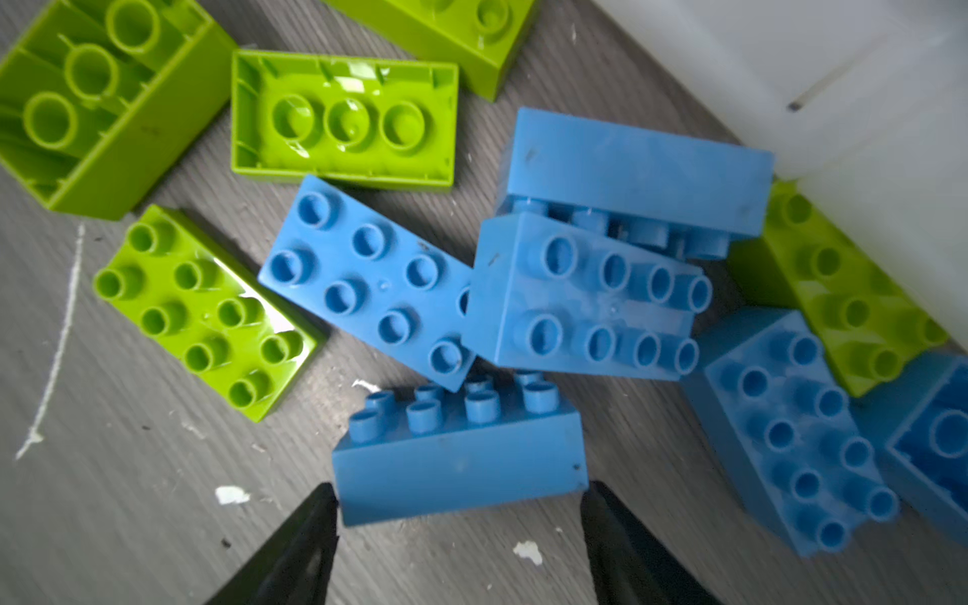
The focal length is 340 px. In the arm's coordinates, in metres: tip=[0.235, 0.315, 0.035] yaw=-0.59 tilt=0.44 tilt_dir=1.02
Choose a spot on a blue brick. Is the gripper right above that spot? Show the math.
Blue brick: at (461, 460)
Where the gripper would land: (460, 498)
Offset right in the image: about 0.001 m
Offset up in the image: about 0.014 m
Image right, in the arm's axes = (cos(yaw), sin(yaw)) = (cos(-0.59), sin(-0.59)) = (0.831, -0.556)
Image up, in the arm's axes = (-sin(yaw), cos(yaw)) = (0.556, 0.831)
Move = offset right * image right + offset up * image up = 0.001 * (0.831, -0.556) + 0.014 * (0.556, 0.831) = (0.009, 0.011) m
New position = tip + move = (0.235, 0.315) + (0.009, 0.011) = (0.244, 0.326) m
Distance to move = sqrt(0.009^2 + 0.011^2) = 0.014 m
Lined up (within 0.02 m)? 0.014 < 0.02, so yes
